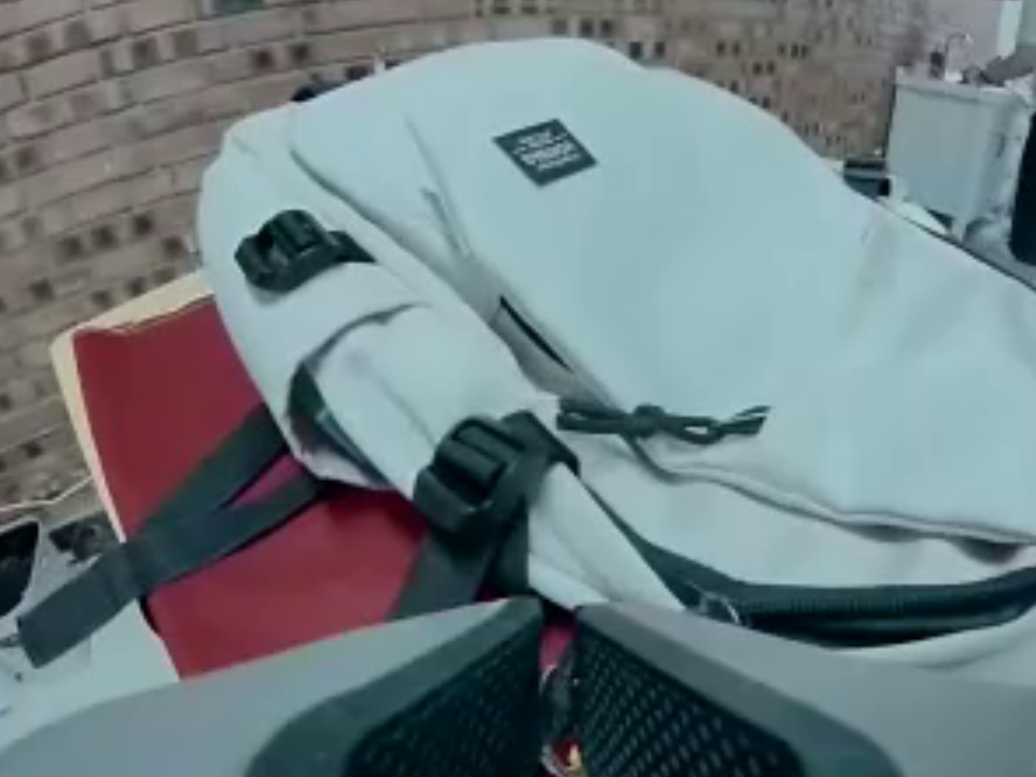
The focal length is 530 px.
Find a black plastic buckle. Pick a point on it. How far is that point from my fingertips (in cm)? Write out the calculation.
Where the fingertips would meet: pixel (579, 587), depth ≈ 11.0 cm
Black plastic buckle: pixel (481, 474), depth ≈ 14.8 cm
Forward = object depth - fingertip depth = 14.8 - 11.0 = 3.8 cm
Right of the fingertips ≈ -2.6 cm
Down from the fingertips ≈ -1.6 cm
Total distance = √(forward² + right² + down²) = √(3.8² + (-2.6)² + (-1.6)²) = 4.9 cm
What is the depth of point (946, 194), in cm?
204.0
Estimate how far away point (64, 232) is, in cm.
74.9
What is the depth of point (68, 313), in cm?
80.8
